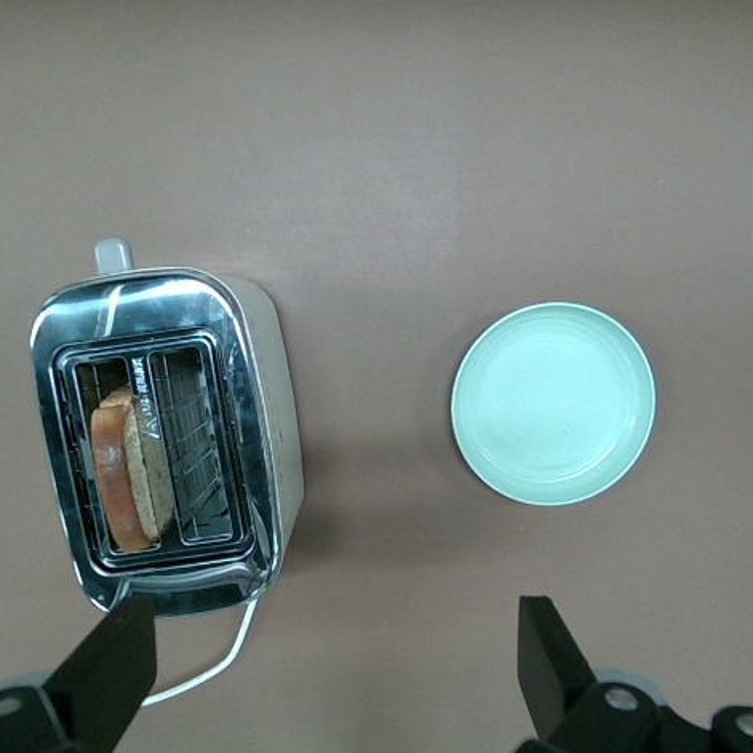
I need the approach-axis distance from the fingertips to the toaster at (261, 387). 275 millimetres in the pointing direction.
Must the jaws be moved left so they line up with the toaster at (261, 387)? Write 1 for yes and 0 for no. 1
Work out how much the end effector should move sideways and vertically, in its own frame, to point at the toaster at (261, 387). It's 72 millimetres to the left and 30 millimetres up in the gripper's frame.
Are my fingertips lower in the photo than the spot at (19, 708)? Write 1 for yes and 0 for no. 0.
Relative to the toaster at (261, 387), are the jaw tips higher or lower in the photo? In the photo, the jaw tips appear lower than the toaster at (261, 387).
